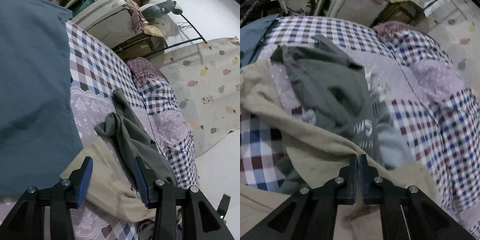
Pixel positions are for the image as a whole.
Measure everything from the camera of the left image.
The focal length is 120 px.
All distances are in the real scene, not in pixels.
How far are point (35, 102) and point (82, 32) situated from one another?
343mm

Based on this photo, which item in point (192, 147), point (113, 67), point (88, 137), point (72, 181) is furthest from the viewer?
point (192, 147)

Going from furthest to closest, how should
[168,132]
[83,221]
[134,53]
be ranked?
[134,53], [168,132], [83,221]

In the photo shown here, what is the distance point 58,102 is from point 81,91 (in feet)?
0.303

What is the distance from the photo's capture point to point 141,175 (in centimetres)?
8.4

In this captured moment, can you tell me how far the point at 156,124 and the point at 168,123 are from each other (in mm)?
81

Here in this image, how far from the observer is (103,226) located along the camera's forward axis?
12.4 centimetres

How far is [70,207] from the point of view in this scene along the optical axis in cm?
5.5

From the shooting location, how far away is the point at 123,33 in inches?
31.21

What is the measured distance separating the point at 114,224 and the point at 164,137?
2.134ft

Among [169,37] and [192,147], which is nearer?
[192,147]

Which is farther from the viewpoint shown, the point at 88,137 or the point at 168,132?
the point at 168,132

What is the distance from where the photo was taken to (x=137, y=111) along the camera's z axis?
0.546m

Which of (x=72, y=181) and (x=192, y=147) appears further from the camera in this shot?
(x=192, y=147)

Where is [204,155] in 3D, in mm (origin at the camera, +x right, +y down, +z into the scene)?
(961, 371, 1048)

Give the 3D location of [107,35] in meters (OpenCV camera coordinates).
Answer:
(-0.088, -0.676, 0.775)

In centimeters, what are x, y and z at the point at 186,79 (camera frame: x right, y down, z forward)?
(74.3, -46.3, 111.7)

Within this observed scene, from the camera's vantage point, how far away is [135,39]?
3.097ft

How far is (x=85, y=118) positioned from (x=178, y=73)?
129.7 cm

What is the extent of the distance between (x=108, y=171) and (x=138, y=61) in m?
0.776

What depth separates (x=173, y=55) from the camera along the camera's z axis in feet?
3.732

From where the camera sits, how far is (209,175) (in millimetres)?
1002

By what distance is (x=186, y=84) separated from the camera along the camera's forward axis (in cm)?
112.5
